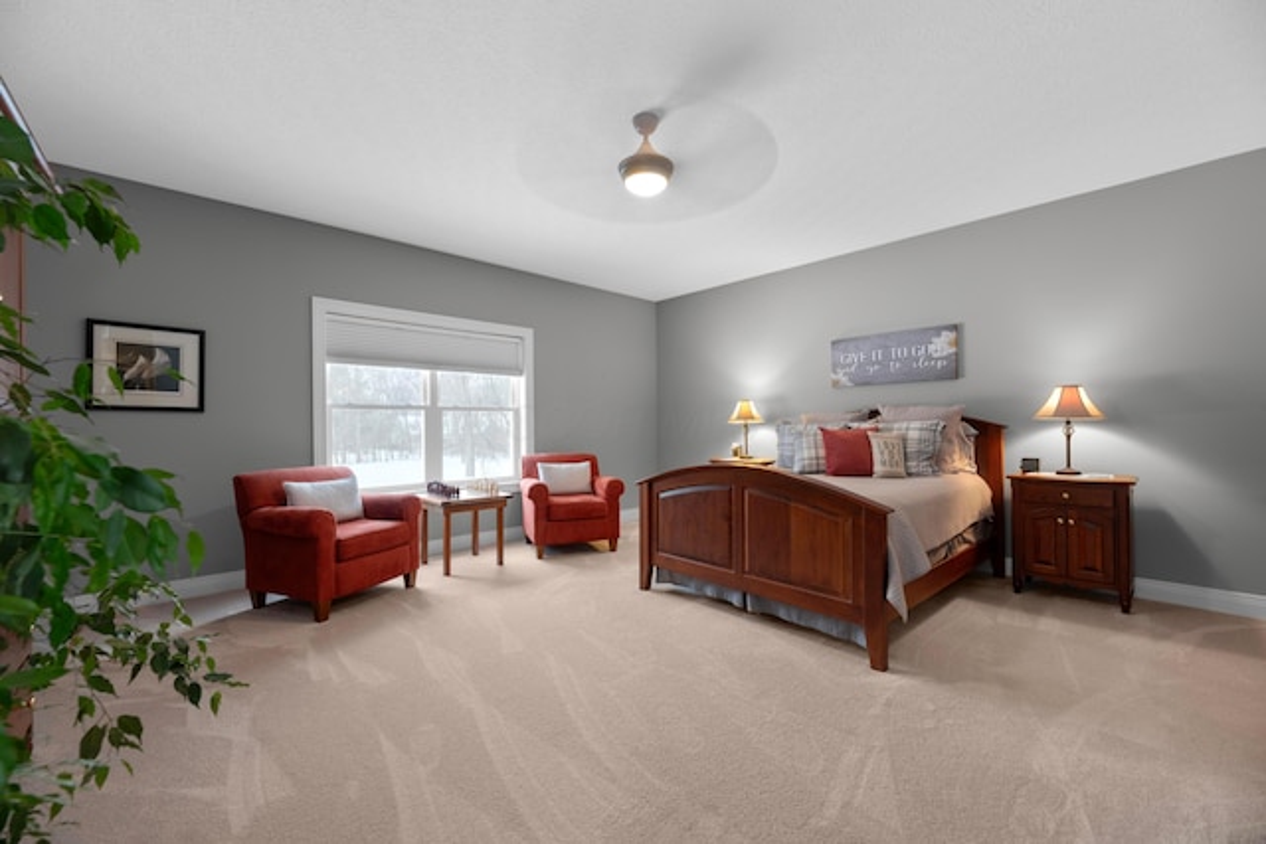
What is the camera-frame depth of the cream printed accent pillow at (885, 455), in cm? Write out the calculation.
Edges: (887, 432), (887, 477)
Actual span across the line of sight: about 31.0 cm
Span in the image = 477 - 432 = 45 px
Focal length: about 560 px
Depth = focal length * actual span / span in the image = 560 * 31.0 / 45 = 385.8 cm
